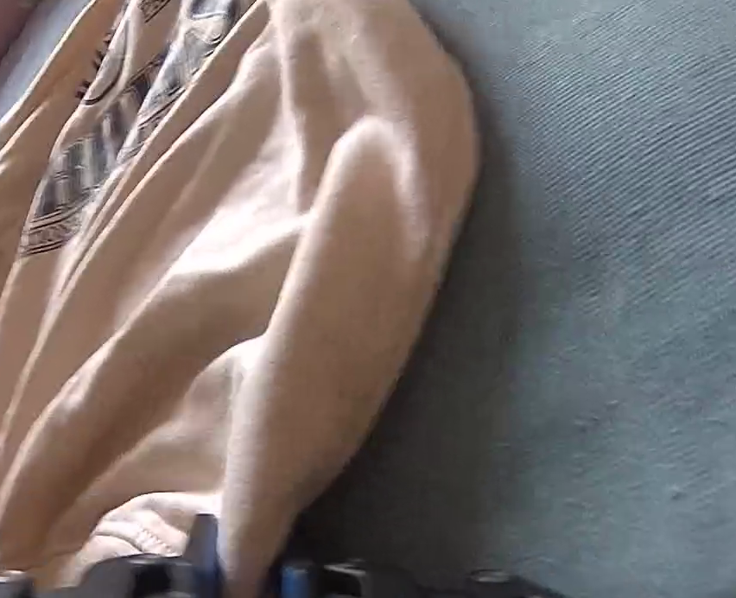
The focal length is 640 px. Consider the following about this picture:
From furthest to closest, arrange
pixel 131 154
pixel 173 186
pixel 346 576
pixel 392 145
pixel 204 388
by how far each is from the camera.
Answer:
1. pixel 131 154
2. pixel 173 186
3. pixel 204 388
4. pixel 392 145
5. pixel 346 576

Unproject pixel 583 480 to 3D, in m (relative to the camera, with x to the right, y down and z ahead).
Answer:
(0.045, 0.035, 0.123)

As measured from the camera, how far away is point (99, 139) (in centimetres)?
33.3

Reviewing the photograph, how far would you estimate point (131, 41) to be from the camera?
331mm

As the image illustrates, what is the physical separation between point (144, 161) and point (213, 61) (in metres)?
0.052

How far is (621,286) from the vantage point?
0.438 feet

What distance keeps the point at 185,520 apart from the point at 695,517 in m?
0.118

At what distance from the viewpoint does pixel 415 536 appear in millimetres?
141

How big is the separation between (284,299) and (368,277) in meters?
0.018

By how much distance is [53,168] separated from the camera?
347mm

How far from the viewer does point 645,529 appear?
0.362 feet

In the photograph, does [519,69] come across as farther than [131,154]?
No

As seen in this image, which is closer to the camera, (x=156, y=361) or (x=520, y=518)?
(x=520, y=518)

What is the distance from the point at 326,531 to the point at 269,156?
0.403 feet

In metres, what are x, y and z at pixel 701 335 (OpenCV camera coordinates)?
(0.068, 0.005, 0.118)

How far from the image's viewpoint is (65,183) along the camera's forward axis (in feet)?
1.109

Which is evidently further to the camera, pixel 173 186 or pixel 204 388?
pixel 173 186

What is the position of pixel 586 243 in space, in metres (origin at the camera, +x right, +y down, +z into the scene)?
(0.051, -0.014, 0.142)

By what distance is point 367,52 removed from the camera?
0.513 ft

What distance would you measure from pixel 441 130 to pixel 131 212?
0.151 meters

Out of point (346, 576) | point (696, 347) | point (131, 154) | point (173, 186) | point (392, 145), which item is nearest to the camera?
point (346, 576)

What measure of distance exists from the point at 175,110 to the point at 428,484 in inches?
7.53

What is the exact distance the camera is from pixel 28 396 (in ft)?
0.814
